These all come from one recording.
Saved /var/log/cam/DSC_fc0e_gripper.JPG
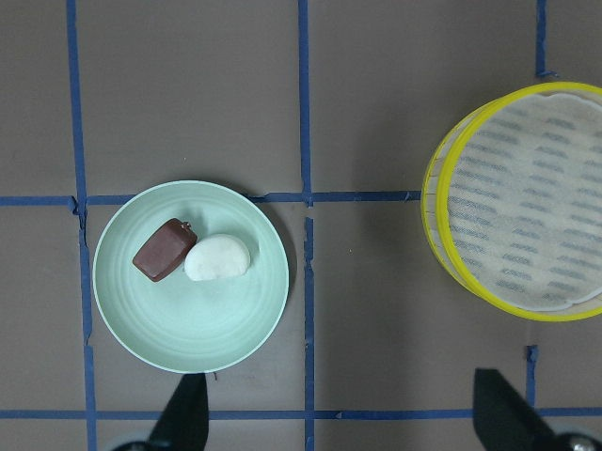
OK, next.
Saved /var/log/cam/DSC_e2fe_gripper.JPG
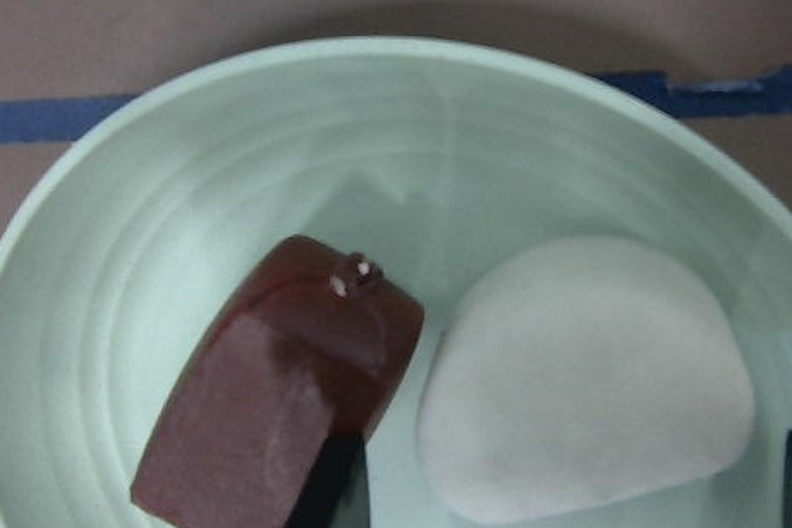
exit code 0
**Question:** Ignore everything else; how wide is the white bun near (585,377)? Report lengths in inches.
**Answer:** Roughly 2.7 inches.

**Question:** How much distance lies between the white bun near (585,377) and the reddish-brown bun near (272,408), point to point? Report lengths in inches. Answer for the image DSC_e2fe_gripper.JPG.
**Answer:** Roughly 2.5 inches.

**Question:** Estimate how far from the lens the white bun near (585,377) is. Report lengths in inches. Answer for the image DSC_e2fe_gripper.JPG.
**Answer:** Roughly 6.5 inches.

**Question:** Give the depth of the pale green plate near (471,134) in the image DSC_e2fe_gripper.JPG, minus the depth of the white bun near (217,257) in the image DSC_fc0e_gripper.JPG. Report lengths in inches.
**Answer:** -10.7 inches.

